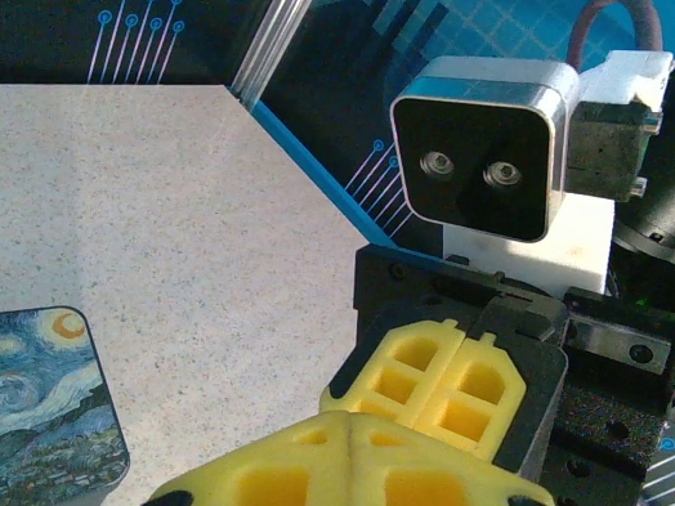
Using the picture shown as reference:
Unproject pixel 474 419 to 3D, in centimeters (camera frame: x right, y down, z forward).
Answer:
(3.2, 3.9, 11.6)

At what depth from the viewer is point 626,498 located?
0.141m

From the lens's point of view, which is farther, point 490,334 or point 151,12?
point 151,12

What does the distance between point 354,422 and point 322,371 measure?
463 mm

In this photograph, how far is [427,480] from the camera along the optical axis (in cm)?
7.0

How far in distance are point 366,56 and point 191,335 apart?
498 mm

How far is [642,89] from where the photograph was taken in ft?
0.386

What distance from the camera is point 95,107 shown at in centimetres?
62.4

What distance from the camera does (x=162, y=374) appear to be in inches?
17.19

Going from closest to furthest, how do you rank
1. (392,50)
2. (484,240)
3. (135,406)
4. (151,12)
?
(484,240)
(135,406)
(151,12)
(392,50)

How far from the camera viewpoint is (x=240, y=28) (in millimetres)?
778

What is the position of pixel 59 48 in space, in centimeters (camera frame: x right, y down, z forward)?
(-33.3, -24.6, 60.1)

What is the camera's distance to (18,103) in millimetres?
558

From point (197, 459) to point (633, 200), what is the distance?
1.197ft

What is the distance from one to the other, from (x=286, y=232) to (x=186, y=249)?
15.2 centimetres

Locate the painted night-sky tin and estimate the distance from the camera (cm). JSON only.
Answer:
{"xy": [8, 424], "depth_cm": 28.3}

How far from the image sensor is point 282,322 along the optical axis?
552 mm

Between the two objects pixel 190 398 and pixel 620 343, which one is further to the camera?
pixel 190 398
